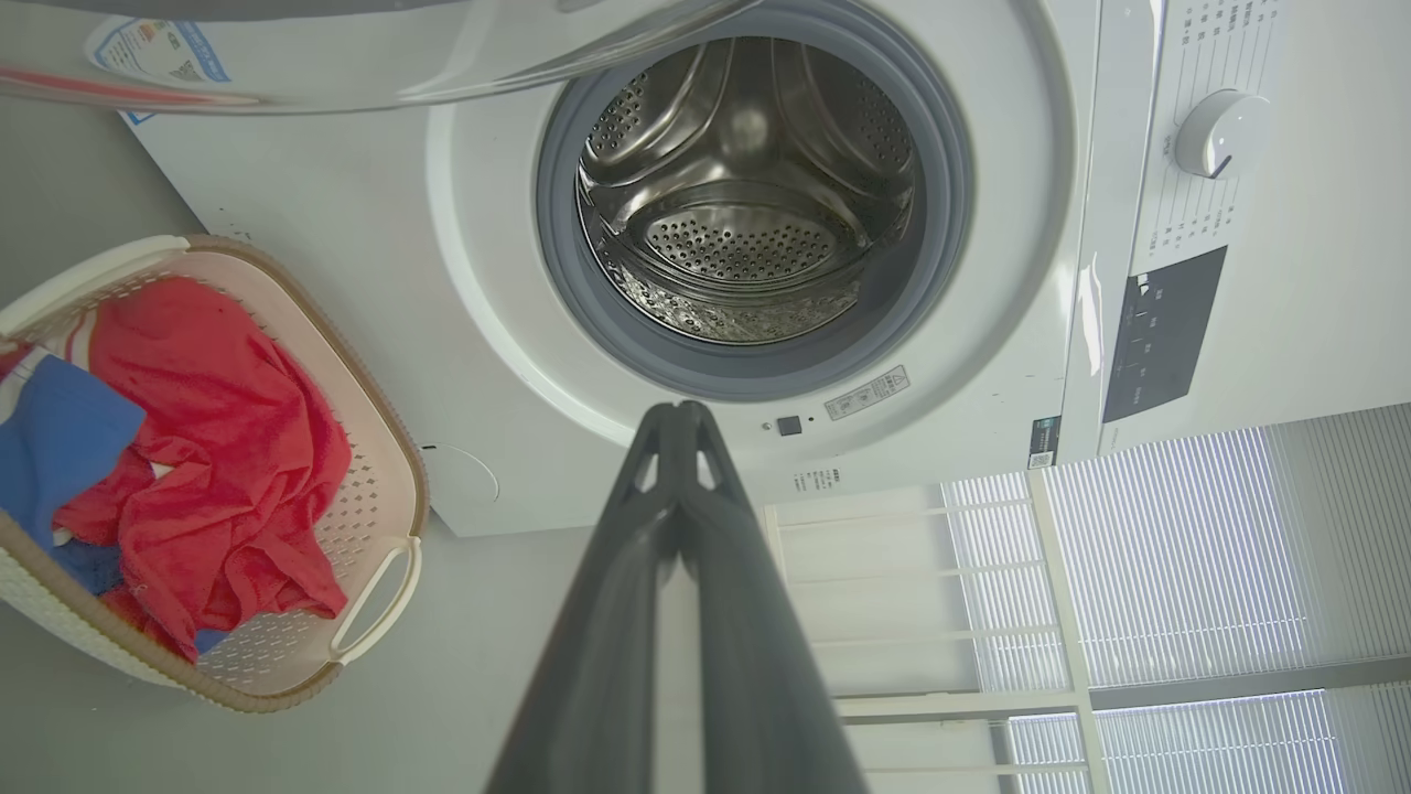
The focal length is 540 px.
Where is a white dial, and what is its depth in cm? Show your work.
Location: (1218, 132)
Opposite edges: (1210, 178), (1232, 90)
Size in the image = √((1232 − 1210)² + (178 − 90)²) = 91 px
Physical size ≈ 5.7 cm
Distance = focal length × physical size / size in the image = 540 × 5.7 / 91 = 33.8 cm
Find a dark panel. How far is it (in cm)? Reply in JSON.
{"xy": [1158, 332], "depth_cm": 45.5}
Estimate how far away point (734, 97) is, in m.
0.721
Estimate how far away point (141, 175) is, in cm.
44.1
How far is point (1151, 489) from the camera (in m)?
1.441
